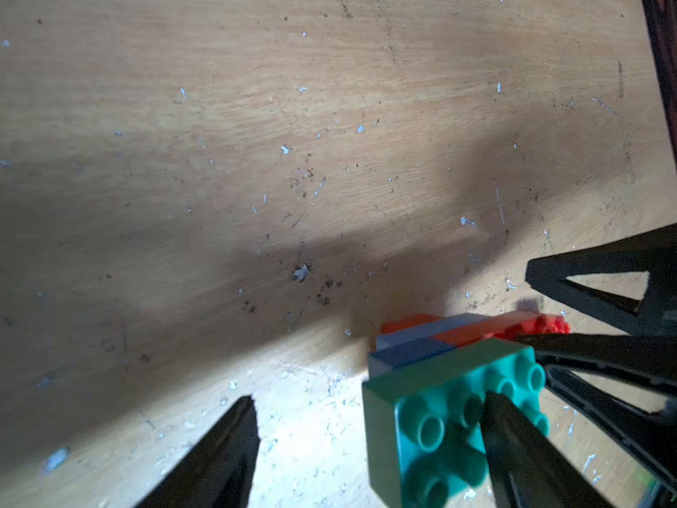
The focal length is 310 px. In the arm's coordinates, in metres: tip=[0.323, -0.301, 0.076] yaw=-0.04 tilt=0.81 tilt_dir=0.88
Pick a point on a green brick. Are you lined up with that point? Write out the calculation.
Green brick: pixel (424, 402)
Where the gripper would land if lowered straight down: (365, 409)
Gap right in the picture ~ 0.007 m
Gap up in the picture ~ 0.007 m
Picture right, in the arm's axes = (cos(yaw), sin(yaw)) = (cos(-0.04), sin(-0.04)) = (0.999, -0.040)
Picture up, in the arm's axes = (-sin(yaw), cos(yaw)) = (0.040, 0.999)
Move = gap right * picture right + gap up * picture up = 0.007 * (0.999, -0.040) + 0.007 * (0.040, 0.999) = (0.007, 0.007) m
New position = tip + move = (0.323, -0.301) + (0.007, 0.007) = (0.330, -0.294) m
Distance to move = sqrt(0.007**2 + 0.007**2) = 0.010 m
Lined up (within 0.02 m)? 0.010 < 0.02, so yes
